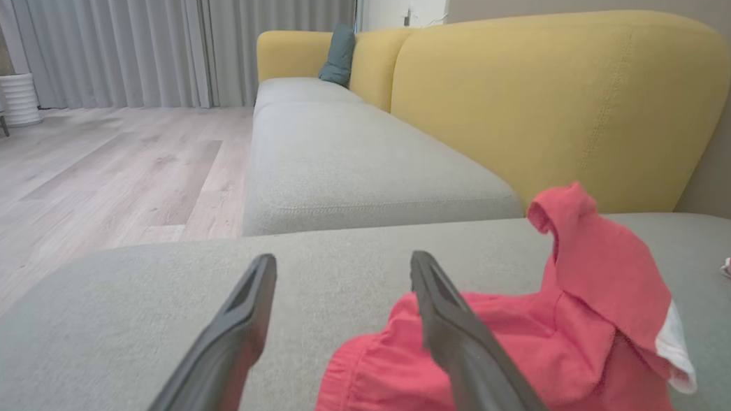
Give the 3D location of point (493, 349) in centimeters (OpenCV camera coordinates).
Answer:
(2.7, 3.0, 7.1)

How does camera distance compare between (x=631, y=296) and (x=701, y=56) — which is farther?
(x=701, y=56)

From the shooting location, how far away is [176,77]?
10.626ft

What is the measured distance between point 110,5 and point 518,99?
3654mm

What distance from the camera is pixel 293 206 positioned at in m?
0.605

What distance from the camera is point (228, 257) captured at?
37.8 centimetres

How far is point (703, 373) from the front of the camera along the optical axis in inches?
10.08

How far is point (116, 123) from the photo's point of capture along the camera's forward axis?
102.25 inches

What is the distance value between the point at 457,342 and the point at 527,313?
16.2cm

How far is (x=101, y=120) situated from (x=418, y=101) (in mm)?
2716

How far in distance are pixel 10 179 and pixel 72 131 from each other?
1051 mm

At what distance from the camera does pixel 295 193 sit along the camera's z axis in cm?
62.9

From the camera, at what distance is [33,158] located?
5.798ft

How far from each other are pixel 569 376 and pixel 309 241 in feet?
0.997

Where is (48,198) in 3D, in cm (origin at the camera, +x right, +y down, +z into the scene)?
(-133.0, -3.4, 131.4)

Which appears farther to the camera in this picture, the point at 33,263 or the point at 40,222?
the point at 40,222

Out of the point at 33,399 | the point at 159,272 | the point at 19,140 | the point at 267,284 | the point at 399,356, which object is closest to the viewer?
the point at 267,284

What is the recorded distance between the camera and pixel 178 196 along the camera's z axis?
141.4cm

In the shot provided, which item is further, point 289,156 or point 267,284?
point 289,156

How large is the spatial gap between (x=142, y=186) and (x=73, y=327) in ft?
4.777

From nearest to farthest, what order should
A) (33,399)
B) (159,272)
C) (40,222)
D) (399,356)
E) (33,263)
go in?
(399,356) → (33,399) → (159,272) → (33,263) → (40,222)

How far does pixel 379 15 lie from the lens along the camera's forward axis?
277.2 cm

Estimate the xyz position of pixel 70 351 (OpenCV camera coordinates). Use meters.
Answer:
(-0.236, 0.116, 0.241)
